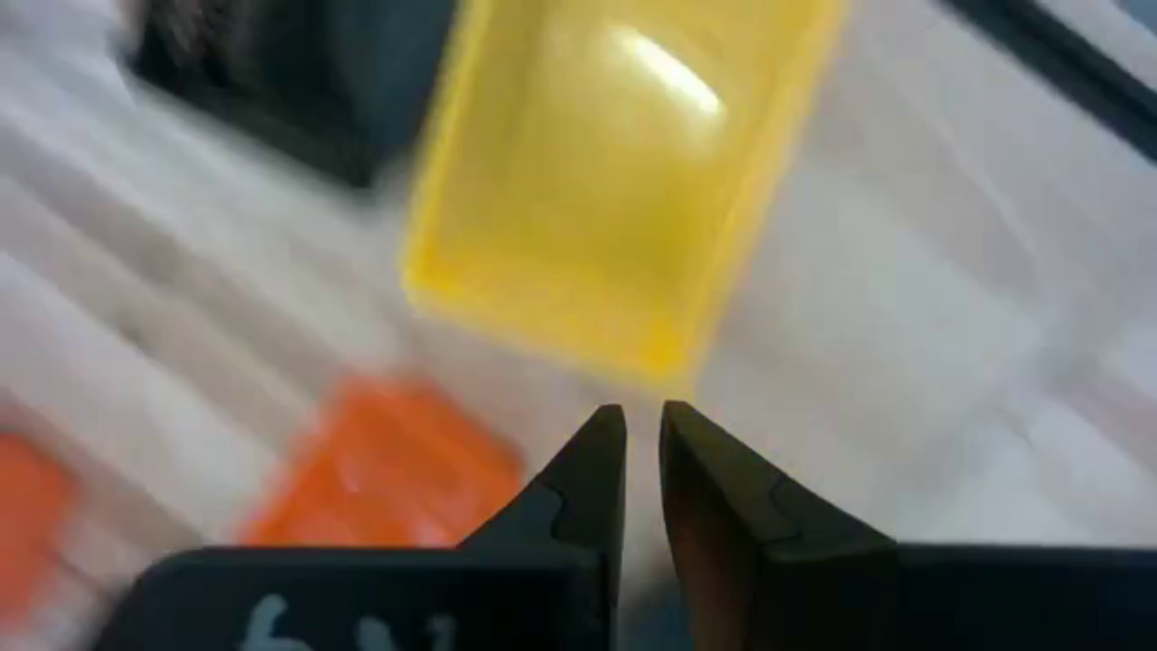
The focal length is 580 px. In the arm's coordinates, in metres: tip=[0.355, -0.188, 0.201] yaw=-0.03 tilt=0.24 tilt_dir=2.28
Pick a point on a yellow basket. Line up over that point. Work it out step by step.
Yellow basket: at (620, 109)
Spot straight below the gripper: (663, 330)
Offset right in the image ≈ -0.022 m
Offset up in the image ≈ 0.084 m
Image right, in the arm's axes = (cos(yaw), sin(yaw)) = (cos(-0.03), sin(-0.03)) = (1.000, -0.030)
Image up, in the arm's axes = (-sin(yaw), cos(yaw)) = (0.030, 1.000)
Move = offset right * image right + offset up * image up = -0.022 * (1.000, -0.030) + 0.084 * (0.030, 1.000) = (-0.019, 0.085) m
Goal = tip + move = (0.355, -0.188) + (-0.019, 0.085) = (0.336, -0.103) m
Distance to move = sqrt((-0.019)^2 + 0.085^2) = 0.087 m
Lined up already (within 0.02 m)? 0.087 >= 0.02, so no
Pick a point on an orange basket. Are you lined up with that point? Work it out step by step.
Orange basket: at (404, 478)
Spot straight below the gripper: (663, 330)
Offset right in the image ≈ -0.160 m
Offset up in the image ≈ -0.119 m
Image right, in the arm's axes = (cos(yaw), sin(yaw)) = (cos(-0.03), sin(-0.03)) = (1.000, -0.030)
Image up, in the arm's axes = (-sin(yaw), cos(yaw)) = (0.030, 1.000)
Move = offset right * image right + offset up * image up = -0.160 * (1.000, -0.030) + (-0.119) * (0.030, 1.000) = (-0.164, -0.114) m
Goal = tip + move = (0.355, -0.188) + (-0.164, -0.114) = (0.191, -0.302) m
Distance to move = sqrt((-0.164)^2 + (-0.114)^2) = 0.200 m
Lined up (within 0.02 m)? 0.200 >= 0.02, so no
